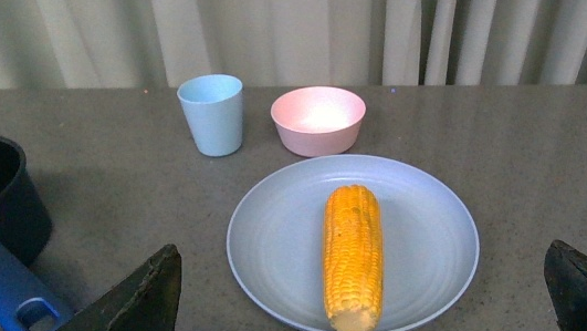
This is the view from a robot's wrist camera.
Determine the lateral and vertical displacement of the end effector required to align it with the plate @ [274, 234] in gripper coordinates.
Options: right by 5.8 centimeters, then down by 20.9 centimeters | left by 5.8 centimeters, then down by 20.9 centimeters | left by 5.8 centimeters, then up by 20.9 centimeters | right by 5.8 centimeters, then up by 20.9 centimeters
left by 5.8 centimeters, then down by 20.9 centimeters
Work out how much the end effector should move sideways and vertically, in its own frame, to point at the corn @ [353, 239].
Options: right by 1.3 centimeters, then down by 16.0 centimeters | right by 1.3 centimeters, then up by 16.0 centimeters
right by 1.3 centimeters, then down by 16.0 centimeters
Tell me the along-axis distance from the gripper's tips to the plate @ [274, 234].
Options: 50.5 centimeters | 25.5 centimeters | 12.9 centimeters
25.5 centimeters
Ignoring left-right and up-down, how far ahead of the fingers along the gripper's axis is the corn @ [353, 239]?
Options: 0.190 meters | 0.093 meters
0.190 meters
